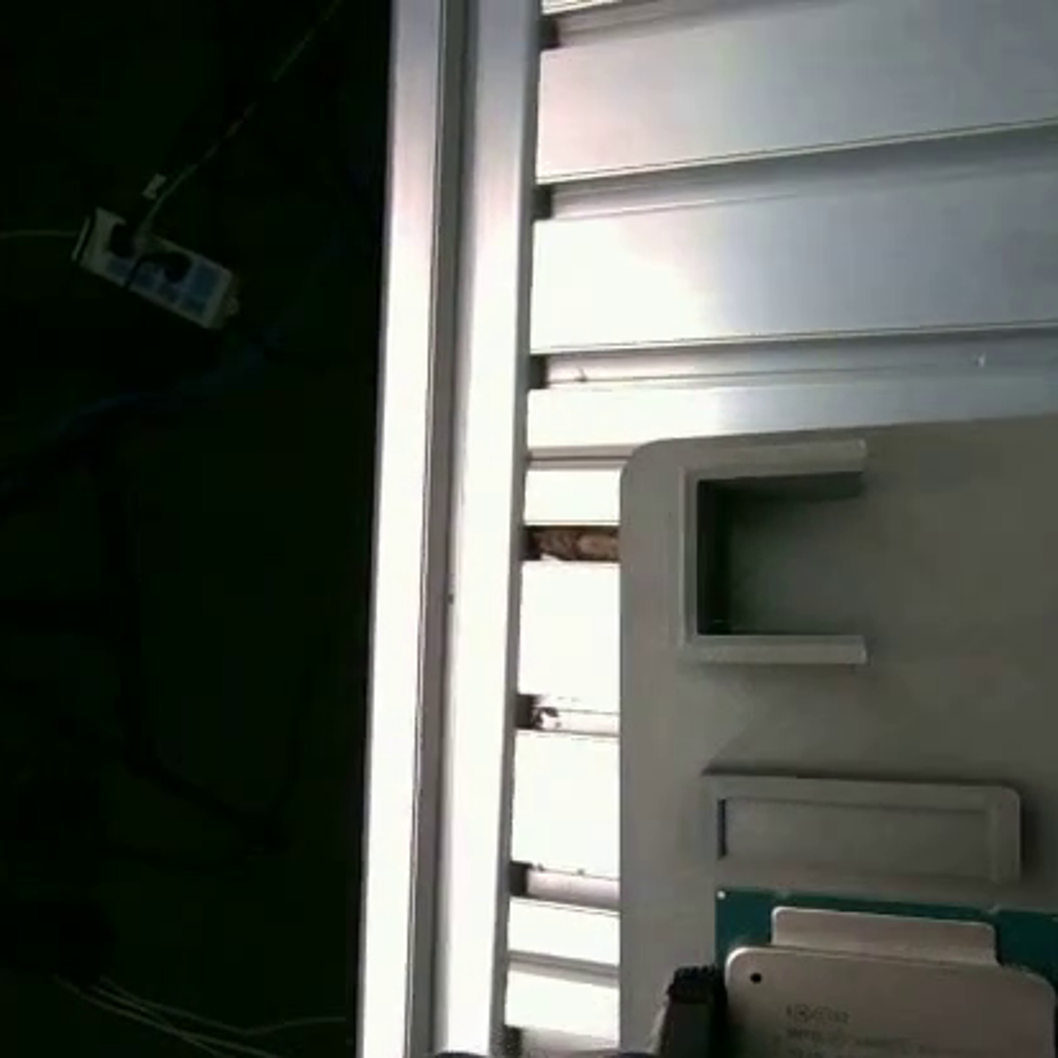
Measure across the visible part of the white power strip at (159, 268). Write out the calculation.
True span ≈ 6.8 cm
Edge pixels: (144, 299), (171, 244)
Span in the image = √((171 - 144)² + (299 - 244)²) = 61 px
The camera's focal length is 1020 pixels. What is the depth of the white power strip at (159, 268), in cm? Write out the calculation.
Depth = focal length × true span / span in the image = 1020 × 6.8 / 61 = 113.7 cm
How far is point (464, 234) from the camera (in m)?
0.23
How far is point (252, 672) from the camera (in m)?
1.10
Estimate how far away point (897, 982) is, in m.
0.15
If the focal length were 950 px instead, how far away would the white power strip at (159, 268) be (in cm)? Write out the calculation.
Depth = focal length × true span / span in the image = 950 × 6.8 / 61 = 105.9 cm
